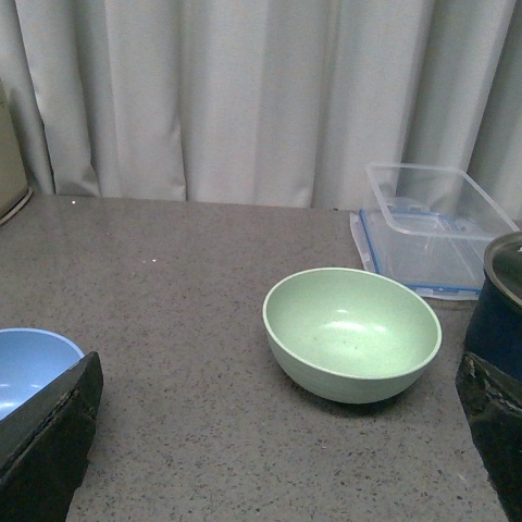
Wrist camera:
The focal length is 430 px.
left/right shift for the green bowl seen at column 355, row 336	right 9.9 centimeters
tool tip to the green bowl seen at column 355, row 336 along axis	23.0 centimeters
